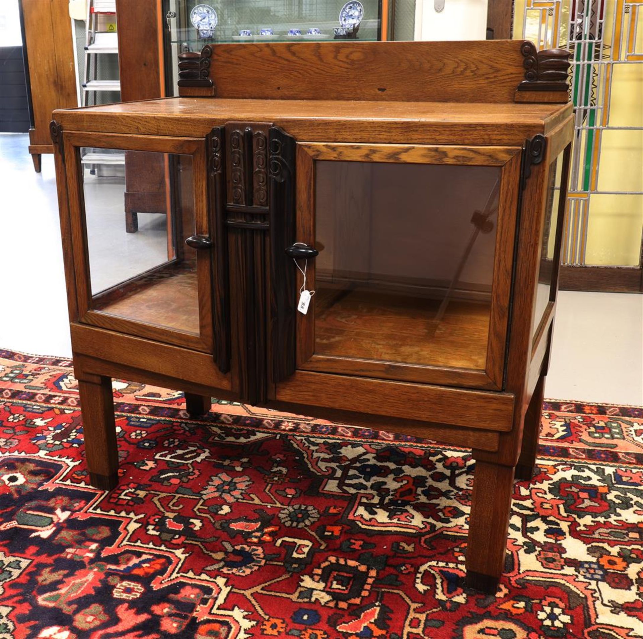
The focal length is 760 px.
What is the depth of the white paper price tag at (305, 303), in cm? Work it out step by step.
Edge pixels: (307, 290), (300, 313)
Physical span ≈ 4.8 cm
Span in the image = √((307 − 300)² + (313 − 290)²) = 24 px
Depth = focal length × physical span ÷ span in the image = 760 × 4.8 ÷ 24 = 152.0 cm
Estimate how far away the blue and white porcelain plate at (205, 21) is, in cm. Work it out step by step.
Edge pixels: (204, 3), (204, 39)
Physical span ≈ 17.9 cm
Span in the image = 39 − 3 = 36 px
Depth = focal length × physical span ÷ span in the image = 760 × 17.9 ÷ 36 = 377.9 cm
